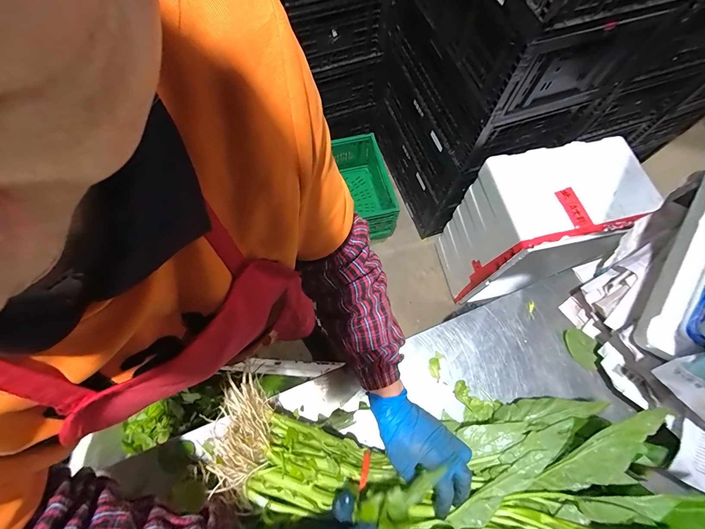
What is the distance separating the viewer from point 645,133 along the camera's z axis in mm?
1358

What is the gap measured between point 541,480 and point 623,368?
234 millimetres

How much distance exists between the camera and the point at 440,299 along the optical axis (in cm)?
148.9

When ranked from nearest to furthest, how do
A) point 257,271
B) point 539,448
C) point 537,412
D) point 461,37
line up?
1. point 257,271
2. point 539,448
3. point 537,412
4. point 461,37

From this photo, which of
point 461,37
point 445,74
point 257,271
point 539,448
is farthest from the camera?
point 445,74

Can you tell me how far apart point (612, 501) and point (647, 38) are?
3.273 feet

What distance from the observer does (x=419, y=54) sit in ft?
3.516

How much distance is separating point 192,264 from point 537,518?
47.6 centimetres

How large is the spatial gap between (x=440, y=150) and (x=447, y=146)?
0.044 m

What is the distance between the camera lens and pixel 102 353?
208 millimetres

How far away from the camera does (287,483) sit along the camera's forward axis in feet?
1.281

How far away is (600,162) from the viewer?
97.6cm

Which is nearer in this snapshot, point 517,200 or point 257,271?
point 257,271

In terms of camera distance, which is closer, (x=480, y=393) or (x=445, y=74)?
(x=480, y=393)

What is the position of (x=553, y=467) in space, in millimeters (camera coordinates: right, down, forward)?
(253, 256, 409)

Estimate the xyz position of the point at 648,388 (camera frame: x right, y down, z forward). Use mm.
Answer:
(446, 188, 488)

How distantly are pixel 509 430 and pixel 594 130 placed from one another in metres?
1.173

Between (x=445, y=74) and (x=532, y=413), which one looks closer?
(x=532, y=413)

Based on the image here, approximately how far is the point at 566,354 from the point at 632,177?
757 mm

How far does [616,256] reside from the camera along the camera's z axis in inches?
23.23

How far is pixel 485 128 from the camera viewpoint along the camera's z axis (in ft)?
2.841

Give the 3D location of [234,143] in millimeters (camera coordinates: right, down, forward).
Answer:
(-74, -76, 203)

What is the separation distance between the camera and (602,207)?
0.915 m
